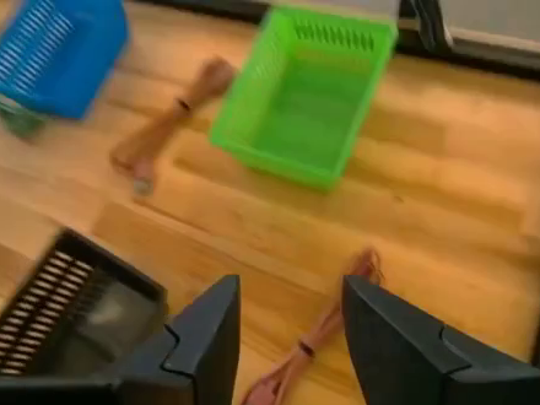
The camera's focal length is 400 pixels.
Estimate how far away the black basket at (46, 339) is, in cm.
32.7
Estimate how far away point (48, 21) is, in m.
0.454
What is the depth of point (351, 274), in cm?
32.9
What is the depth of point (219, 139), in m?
0.328
